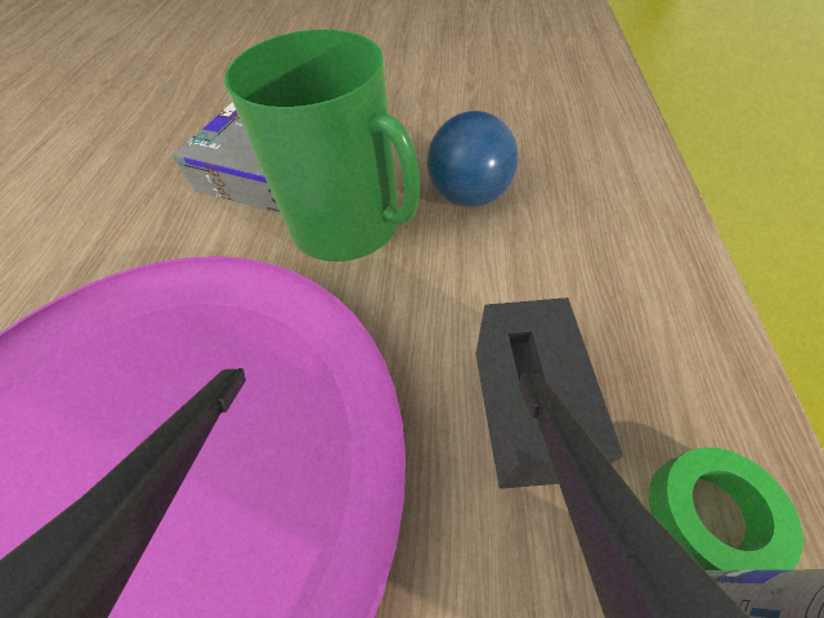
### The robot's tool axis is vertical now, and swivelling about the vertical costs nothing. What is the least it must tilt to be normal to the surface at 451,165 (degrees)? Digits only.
64

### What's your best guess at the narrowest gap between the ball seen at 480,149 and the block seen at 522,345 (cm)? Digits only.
11

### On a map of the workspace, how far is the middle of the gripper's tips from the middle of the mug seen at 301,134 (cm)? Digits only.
18

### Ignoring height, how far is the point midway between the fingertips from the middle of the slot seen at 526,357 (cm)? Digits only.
7

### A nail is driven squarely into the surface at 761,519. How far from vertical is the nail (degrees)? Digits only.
90

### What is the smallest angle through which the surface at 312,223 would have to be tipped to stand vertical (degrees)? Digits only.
0

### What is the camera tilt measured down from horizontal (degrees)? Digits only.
56

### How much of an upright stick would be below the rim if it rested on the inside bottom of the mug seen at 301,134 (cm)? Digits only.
11

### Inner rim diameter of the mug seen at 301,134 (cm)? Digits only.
8

